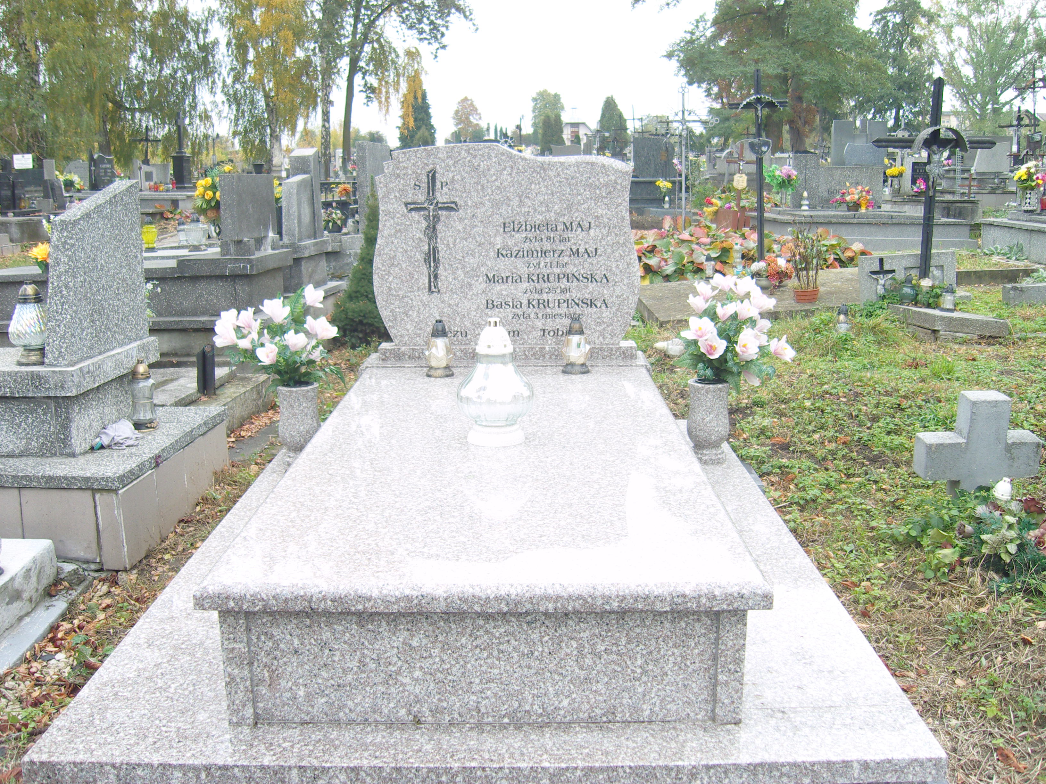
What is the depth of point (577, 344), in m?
3.726
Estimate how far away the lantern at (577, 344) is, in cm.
378.1
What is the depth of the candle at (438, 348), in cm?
380.0
